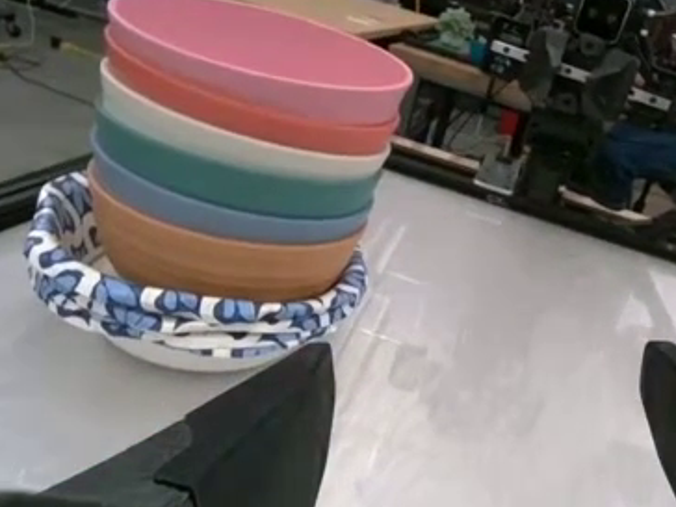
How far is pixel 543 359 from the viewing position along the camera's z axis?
1.455ft

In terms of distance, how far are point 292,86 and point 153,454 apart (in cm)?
21.9

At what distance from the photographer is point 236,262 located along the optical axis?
1.011ft

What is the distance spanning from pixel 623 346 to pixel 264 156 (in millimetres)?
368

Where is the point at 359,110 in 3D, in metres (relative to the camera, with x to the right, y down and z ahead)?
(0.011, -0.067, 0.286)

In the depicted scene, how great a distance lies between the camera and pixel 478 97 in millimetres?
2019

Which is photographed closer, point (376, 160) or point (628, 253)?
point (376, 160)

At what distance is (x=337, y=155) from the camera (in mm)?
299

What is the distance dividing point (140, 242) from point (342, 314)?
114 millimetres

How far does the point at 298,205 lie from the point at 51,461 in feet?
0.52

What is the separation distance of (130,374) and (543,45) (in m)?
0.47

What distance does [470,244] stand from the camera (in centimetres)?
63.3

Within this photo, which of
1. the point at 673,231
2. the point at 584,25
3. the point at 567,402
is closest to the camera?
the point at 567,402

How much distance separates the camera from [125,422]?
1.019 ft

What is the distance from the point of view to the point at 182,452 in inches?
2.72

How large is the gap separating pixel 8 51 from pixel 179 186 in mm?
4254

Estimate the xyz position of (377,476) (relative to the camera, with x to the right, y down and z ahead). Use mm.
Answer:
(21, 114, 306)

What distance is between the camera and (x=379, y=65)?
34.1cm

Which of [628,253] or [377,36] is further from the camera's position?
[377,36]

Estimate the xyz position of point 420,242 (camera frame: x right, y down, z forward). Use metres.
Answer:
(0.086, -0.011, 0.610)

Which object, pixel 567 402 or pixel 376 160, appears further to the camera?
pixel 567 402

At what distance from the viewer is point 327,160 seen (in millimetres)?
298

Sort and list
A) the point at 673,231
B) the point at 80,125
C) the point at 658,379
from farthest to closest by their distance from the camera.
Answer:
the point at 80,125 > the point at 673,231 > the point at 658,379
